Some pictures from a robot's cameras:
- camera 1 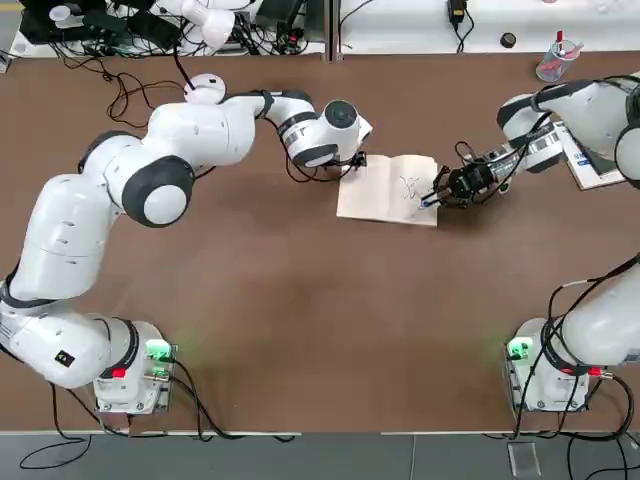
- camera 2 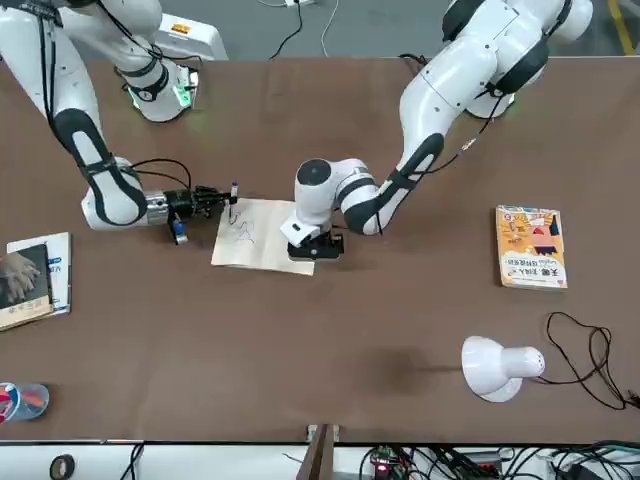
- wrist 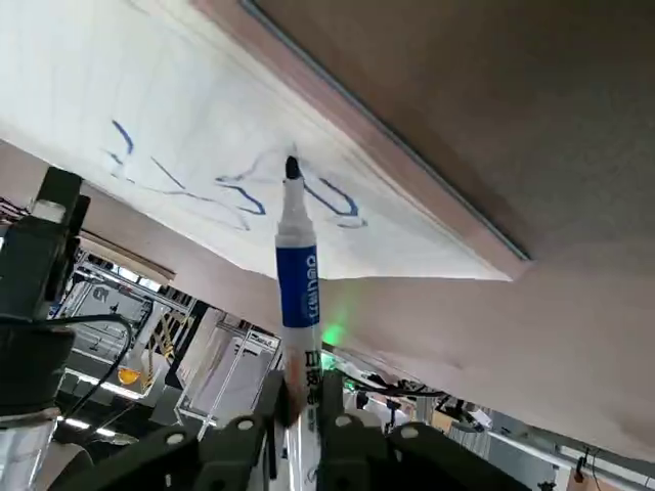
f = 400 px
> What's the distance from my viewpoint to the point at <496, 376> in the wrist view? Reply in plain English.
Maybe 40.1 cm.
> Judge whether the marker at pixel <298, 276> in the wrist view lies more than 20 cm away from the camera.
nope
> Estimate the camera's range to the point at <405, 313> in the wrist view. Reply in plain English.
I'd estimate 31.2 cm.
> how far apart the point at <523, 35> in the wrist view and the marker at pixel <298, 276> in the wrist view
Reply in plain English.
roughly 8.4 cm
